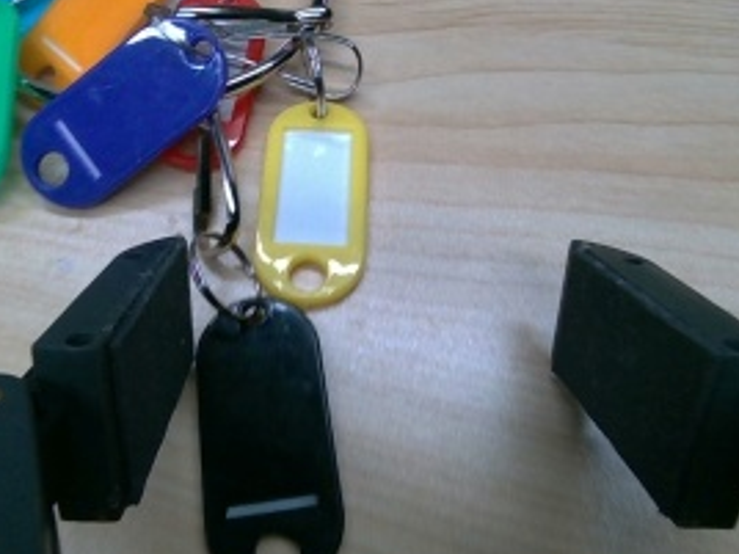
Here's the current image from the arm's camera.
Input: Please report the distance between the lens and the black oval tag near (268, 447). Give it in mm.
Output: Roughly 97 millimetres.
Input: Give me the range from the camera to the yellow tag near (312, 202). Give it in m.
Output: It's about 0.12 metres away.
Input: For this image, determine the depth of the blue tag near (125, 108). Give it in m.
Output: Its depth is about 0.11 metres.
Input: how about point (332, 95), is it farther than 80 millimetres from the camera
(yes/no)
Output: Yes
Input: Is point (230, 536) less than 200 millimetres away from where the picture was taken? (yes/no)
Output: Yes
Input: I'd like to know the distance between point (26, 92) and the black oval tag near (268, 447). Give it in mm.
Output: Just about 91 millimetres.
